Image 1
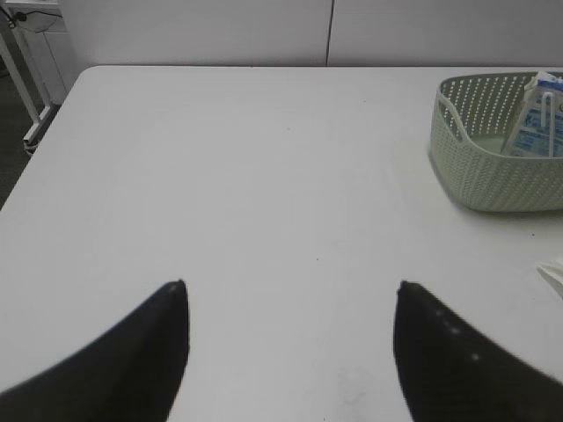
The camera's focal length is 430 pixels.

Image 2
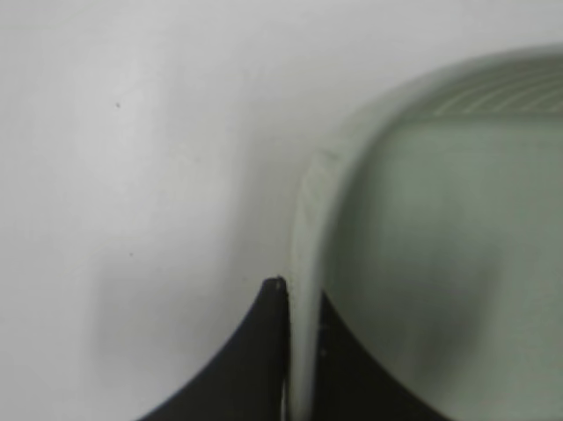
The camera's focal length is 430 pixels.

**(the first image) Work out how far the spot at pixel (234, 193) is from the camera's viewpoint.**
496 mm

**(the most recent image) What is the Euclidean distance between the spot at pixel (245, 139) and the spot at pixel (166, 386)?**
110 mm

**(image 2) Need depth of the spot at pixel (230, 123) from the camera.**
174 mm

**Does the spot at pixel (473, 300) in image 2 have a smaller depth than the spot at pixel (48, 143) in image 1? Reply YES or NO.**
YES

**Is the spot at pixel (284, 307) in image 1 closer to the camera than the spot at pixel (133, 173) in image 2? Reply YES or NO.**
NO

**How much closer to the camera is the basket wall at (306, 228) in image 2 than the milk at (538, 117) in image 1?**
283 mm

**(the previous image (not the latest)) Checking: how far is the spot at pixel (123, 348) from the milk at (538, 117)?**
500 mm

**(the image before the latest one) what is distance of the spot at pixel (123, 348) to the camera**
84 mm

